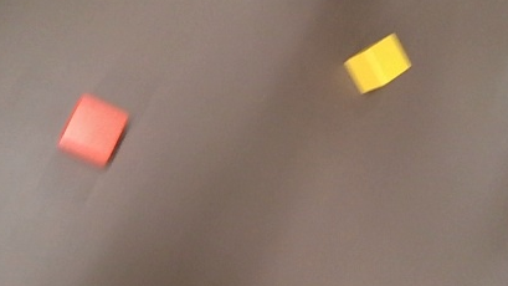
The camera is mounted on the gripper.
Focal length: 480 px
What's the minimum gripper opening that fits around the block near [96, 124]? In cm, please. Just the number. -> 5.0
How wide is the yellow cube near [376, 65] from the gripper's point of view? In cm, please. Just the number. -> 4.9
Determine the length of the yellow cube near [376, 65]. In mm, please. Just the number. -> 71
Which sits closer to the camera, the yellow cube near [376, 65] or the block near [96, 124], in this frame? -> block
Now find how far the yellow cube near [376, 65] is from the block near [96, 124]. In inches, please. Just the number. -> 13.7
